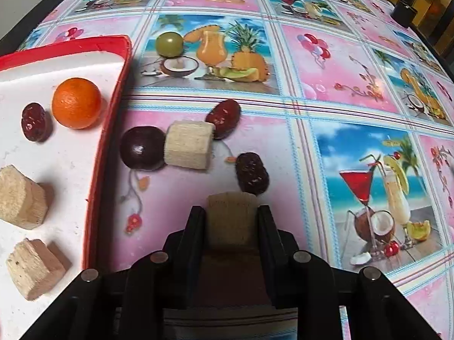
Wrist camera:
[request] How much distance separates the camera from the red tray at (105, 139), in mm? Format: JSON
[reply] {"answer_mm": 116}
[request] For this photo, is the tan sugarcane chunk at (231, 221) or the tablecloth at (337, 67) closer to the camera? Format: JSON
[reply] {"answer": "tan sugarcane chunk"}
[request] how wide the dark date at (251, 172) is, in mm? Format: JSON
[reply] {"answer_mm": 18}
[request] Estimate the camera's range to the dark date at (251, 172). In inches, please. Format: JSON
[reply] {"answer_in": 5.3}
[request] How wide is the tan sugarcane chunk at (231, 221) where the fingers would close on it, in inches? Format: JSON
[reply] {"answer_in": 0.9}
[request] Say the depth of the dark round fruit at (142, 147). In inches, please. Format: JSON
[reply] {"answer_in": 4.9}
